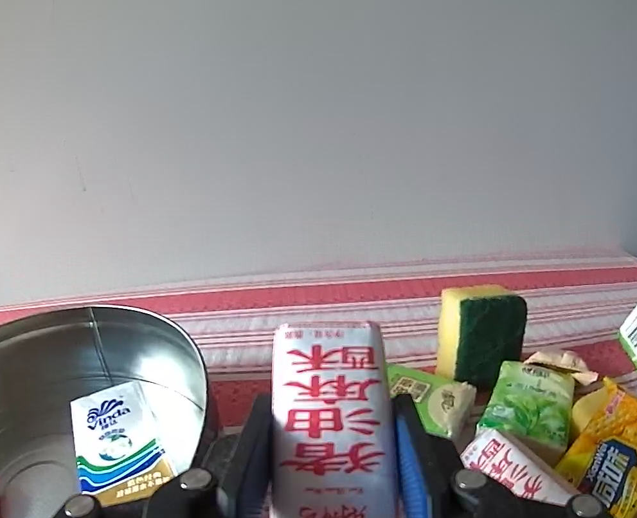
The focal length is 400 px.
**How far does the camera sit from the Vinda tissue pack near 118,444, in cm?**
Maybe 16.7 cm.

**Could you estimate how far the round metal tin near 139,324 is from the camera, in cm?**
24.0 cm from the camera.

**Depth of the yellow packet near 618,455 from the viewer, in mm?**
It's roughly 123 mm from the lens.

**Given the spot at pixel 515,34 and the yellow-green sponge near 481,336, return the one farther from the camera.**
The spot at pixel 515,34 is further away.

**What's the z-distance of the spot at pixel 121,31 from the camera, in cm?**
35.4 cm.

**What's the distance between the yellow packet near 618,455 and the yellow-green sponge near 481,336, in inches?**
Looks like 4.4 in.

